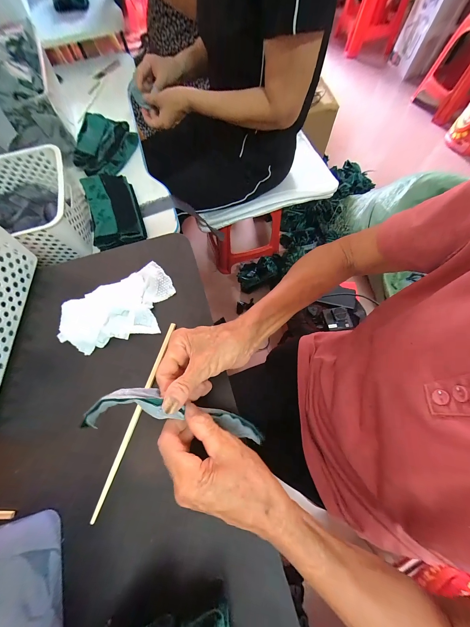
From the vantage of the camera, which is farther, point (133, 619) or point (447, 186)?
point (447, 186)

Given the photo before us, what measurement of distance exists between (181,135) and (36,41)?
36.7 cm

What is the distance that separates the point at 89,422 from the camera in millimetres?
188

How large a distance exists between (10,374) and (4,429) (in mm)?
70

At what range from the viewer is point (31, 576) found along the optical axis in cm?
19.6

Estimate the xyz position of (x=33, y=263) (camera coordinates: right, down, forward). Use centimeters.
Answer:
(-31.4, -7.7, 34.7)

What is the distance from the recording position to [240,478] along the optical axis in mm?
178

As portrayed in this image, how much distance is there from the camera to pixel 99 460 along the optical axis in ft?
1.05

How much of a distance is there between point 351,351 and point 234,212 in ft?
2.03

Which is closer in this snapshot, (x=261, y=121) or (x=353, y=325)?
(x=261, y=121)

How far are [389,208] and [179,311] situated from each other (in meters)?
1.09

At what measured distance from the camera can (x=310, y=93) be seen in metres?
0.48

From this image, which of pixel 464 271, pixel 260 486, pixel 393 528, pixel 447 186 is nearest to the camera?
pixel 260 486

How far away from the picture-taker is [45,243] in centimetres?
40.6

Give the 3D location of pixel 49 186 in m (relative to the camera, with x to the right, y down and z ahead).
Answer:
(-0.418, -0.284, 0.505)

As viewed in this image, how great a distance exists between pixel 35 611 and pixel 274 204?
0.93 metres

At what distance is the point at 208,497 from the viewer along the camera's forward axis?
6.71 inches

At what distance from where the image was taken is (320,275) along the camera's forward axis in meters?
0.31

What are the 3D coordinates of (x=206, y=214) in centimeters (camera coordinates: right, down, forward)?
(-9.8, -34.0, 76.7)

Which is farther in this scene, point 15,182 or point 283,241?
point 283,241

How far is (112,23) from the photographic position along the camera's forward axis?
2.889 ft

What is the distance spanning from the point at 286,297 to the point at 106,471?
35.3 cm

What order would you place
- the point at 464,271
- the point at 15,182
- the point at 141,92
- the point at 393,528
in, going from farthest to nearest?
the point at 141,92 > the point at 15,182 > the point at 393,528 > the point at 464,271
